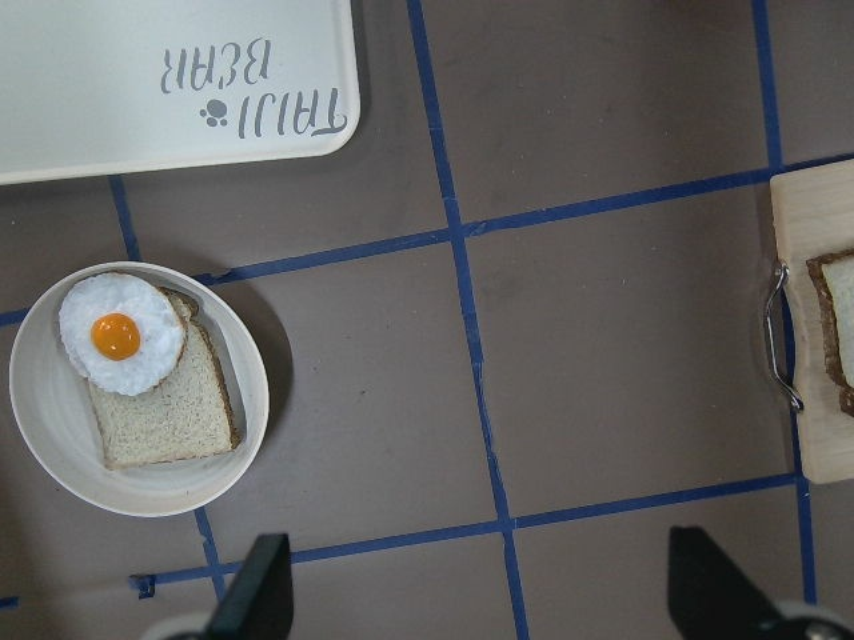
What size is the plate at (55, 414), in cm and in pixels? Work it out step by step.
Actual size ≈ 19.8 cm
Opposite edges: (43, 294), (233, 484)
Size in the image = √((233 - 43)² + (484 - 294)²) = 269 px
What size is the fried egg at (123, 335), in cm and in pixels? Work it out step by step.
Actual size ≈ 9.3 cm
Opposite edges: (73, 286), (164, 376)
Size in the image = √((164 - 73)² + (376 - 286)²) = 128 px
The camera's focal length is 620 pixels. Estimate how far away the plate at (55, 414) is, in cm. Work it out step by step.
Distance from the camera = focal length · actual size / size in the image = 620 · 19.8 / 269 = 45.6 cm
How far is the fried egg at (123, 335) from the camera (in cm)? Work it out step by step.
Distance from the camera = focal length · actual size / size in the image = 620 · 9.3 / 128 = 45.0 cm
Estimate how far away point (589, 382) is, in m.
0.480
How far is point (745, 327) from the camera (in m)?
0.469
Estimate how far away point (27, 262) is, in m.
0.478
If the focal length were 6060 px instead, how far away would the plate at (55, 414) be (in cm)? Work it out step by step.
Distance from the camera = focal length · actual size / size in the image = 6060 · 19.8 / 269 = 446.1 cm
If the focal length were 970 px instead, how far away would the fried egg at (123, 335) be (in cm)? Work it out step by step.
Distance from the camera = focal length · actual size / size in the image = 970 · 9.3 / 128 = 70.5 cm
